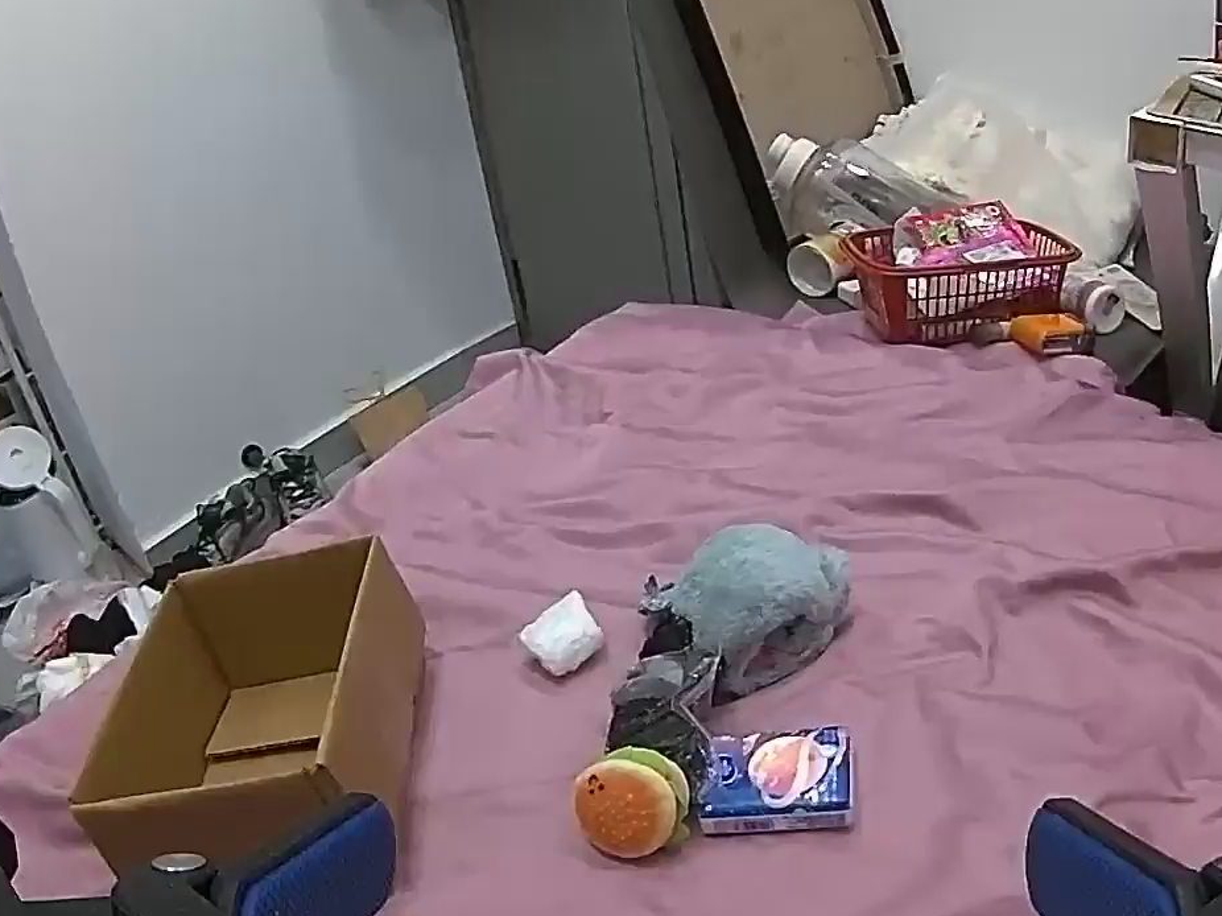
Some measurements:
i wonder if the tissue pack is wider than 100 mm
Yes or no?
No
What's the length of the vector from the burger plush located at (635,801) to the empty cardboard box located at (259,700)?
I get 302 mm.
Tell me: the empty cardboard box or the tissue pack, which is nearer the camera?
The tissue pack is the nearer one.
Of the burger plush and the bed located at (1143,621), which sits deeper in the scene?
The bed is the farther one.
